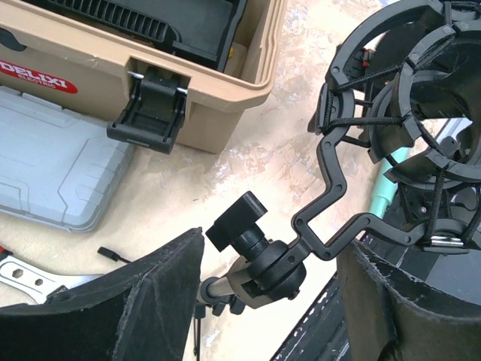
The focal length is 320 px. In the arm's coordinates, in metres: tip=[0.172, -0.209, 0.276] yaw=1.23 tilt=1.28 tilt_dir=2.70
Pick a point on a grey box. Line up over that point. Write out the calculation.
Grey box: pixel (31, 173)
Going straight down, the gripper lands at: (270, 236)
Offset right in the image ≈ -0.186 m
Offset up in the image ≈ 0.099 m
Image right, in the arm's axes = (cos(yaw), sin(yaw)) = (cos(1.23), sin(1.23)) = (0.334, 0.942)
Image up, in the arm's axes = (-sin(yaw), cos(yaw)) = (-0.942, 0.334)
Move = offset right × image right + offset up × image up = -0.186 × (0.334, 0.942) + 0.099 × (-0.942, 0.334) = (-0.155, -0.142) m
Goal = tip + move = (0.172, -0.209) + (-0.155, -0.142) = (0.017, -0.351) m
Length of the move = √((-0.155)² + (-0.142)²) = 0.210 m
Lined up already (within 0.02 m)? 0.210 ≥ 0.02, so no
